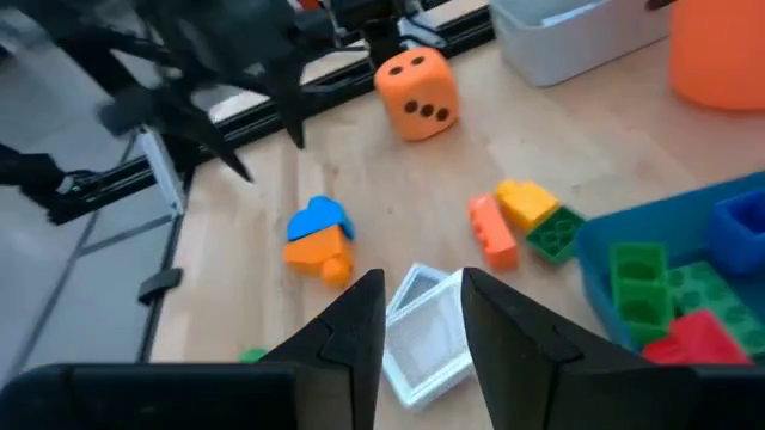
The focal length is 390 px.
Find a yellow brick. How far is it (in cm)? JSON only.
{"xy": [530, 203], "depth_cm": 33.2}
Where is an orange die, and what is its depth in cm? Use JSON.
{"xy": [415, 85], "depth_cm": 42.5}
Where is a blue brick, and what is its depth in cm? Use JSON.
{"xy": [323, 215], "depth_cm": 41.0}
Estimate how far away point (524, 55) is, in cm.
45.1
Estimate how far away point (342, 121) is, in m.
0.57
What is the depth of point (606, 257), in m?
0.28
